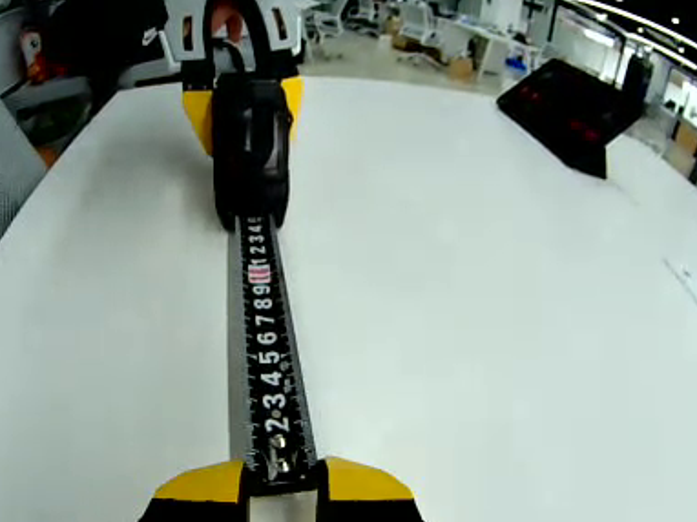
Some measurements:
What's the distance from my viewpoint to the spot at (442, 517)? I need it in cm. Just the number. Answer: 11.8
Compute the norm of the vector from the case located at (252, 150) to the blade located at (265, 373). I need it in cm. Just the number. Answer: 13.0
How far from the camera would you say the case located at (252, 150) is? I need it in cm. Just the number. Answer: 21.1
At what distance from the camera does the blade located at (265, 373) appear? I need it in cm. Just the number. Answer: 14.0
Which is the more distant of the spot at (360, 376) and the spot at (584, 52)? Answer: spot at (584, 52)
